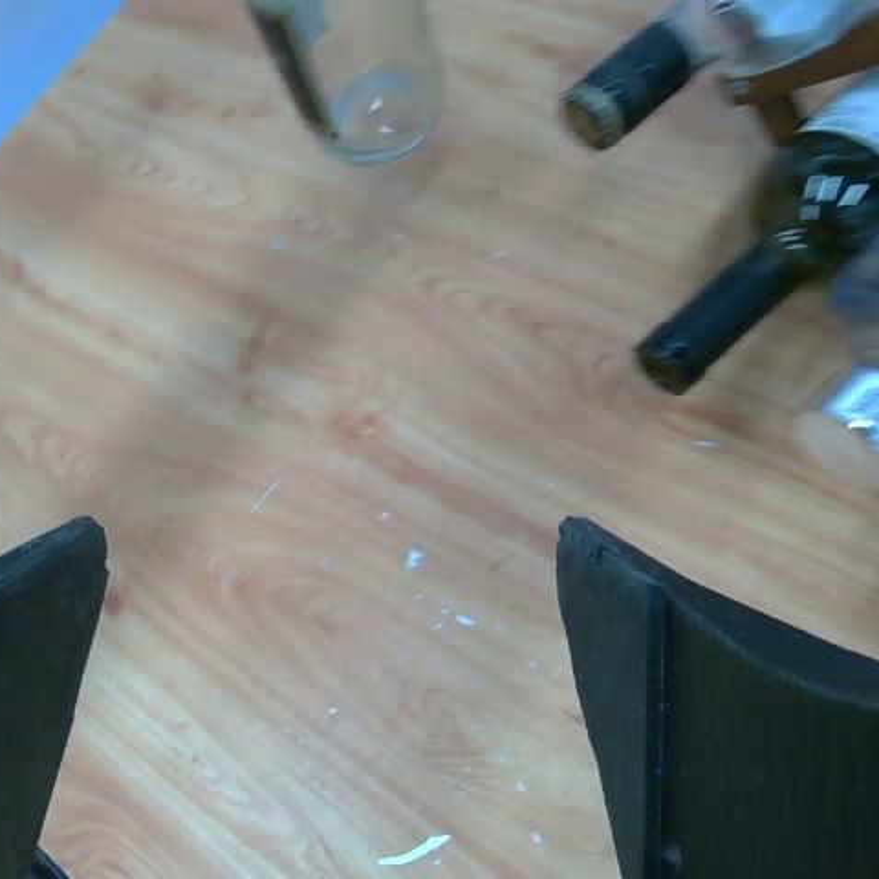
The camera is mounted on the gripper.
[request] In a swap of the black whisky label seen at [301, 65] and the wine bottle seen at [683, 41], is the black whisky label seen at [301, 65]'s trip across the image toward the right or left?
A. right
B. left
[reply] A
[request] Which image direction, right or left, takes a centred tool toward the black whisky label seen at [301, 65]?
A. left
B. right
[reply] A
[request] If the next step is backing off from the wine bottle seen at [683, 41], which way, right or left in the camera image, should the gripper head?
A. left
B. right
[reply] A
